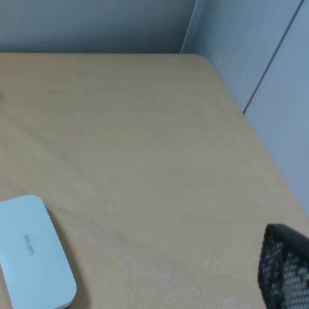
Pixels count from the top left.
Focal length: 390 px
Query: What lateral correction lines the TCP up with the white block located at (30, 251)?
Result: 6.6 cm to the left, approximately.
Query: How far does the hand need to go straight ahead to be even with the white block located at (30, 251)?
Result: 21.2 cm in the pointing direction.
